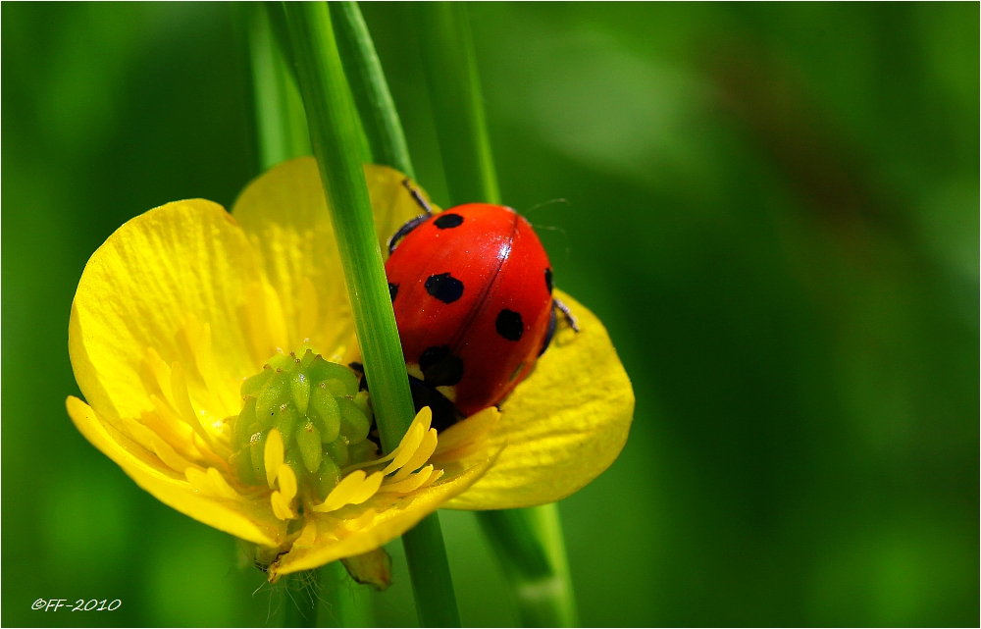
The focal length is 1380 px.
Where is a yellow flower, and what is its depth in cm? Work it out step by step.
Pixel: (255, 358)
Endpoints: (75, 311), (604, 468)
Apparent span = sqrt((604 - 75)^2 + (468 - 311)^2) = 552 px
Real span ≈ 1.6 cm
Distance from the camera = focal length * real span / apparent span = 1380 * 1.6 / 552 = 4.0 cm
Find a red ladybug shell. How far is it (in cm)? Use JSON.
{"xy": [471, 301], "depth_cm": 4.2}
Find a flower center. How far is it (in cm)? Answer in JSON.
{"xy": [301, 422], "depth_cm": 3.9}
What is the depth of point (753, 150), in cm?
6.0
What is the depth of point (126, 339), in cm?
4.0
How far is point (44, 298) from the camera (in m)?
0.051
